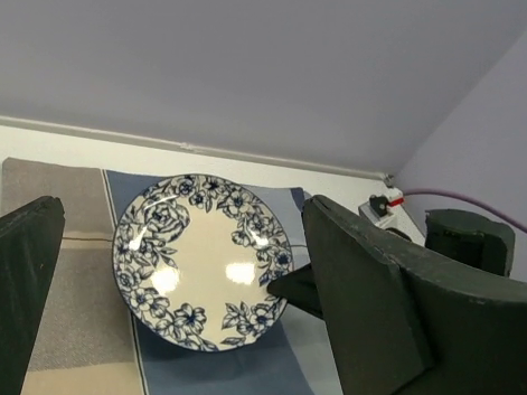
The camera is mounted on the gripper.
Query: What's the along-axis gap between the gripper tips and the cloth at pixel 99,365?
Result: 33 millimeters
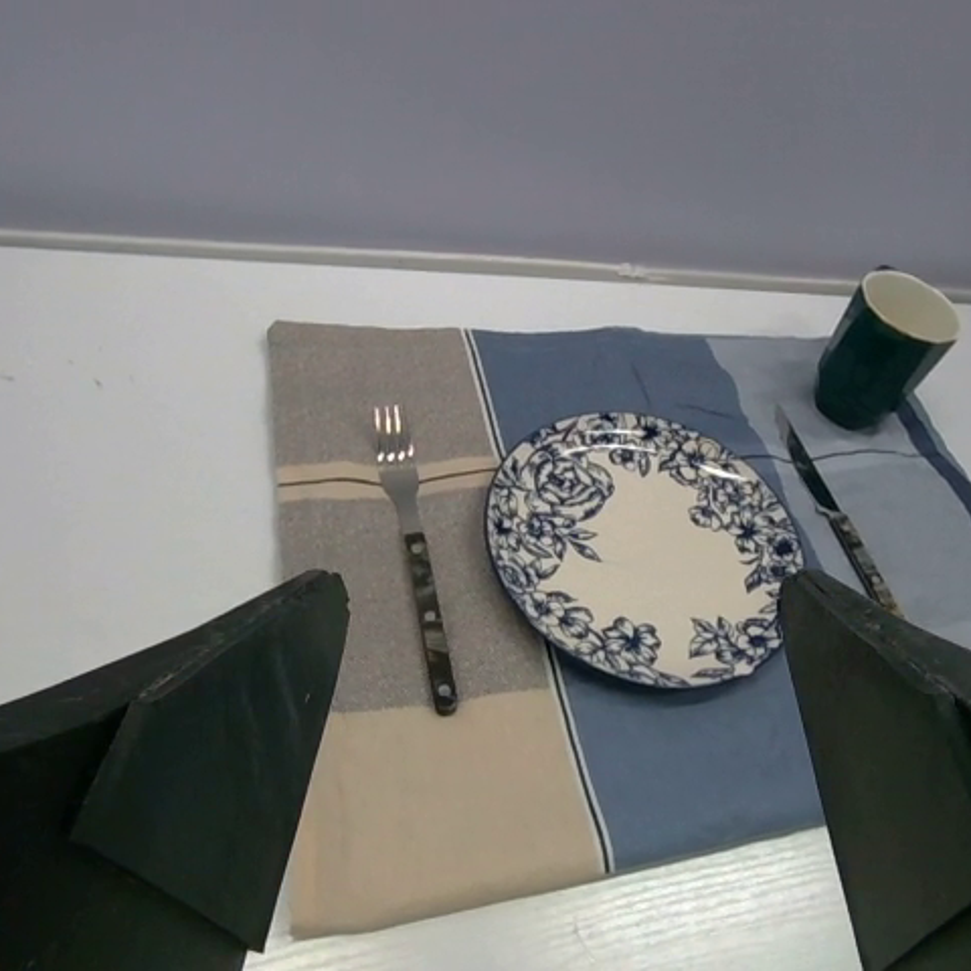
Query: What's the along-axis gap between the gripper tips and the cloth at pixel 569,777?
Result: 67 millimeters
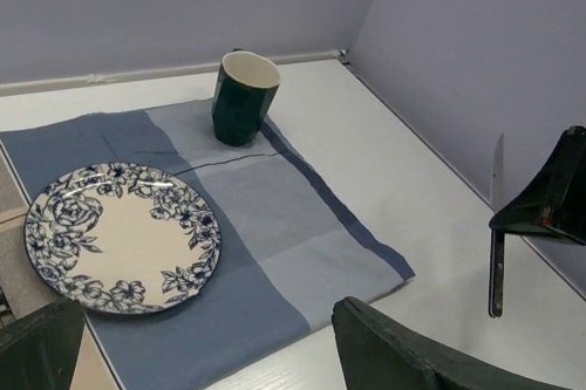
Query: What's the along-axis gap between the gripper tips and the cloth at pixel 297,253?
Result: 279 millimeters
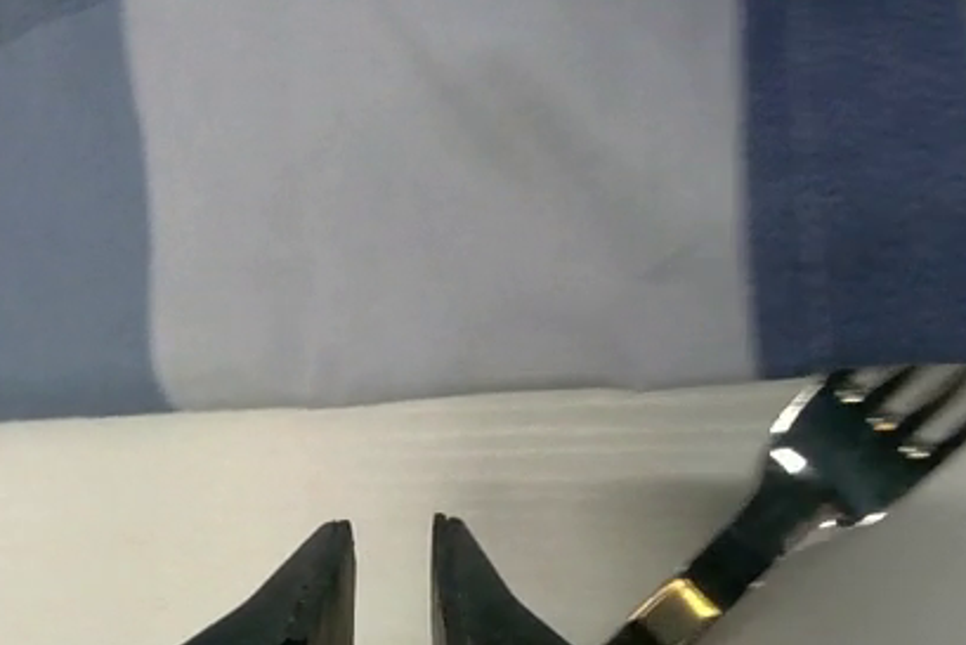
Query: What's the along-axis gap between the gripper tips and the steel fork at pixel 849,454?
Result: 19 millimeters
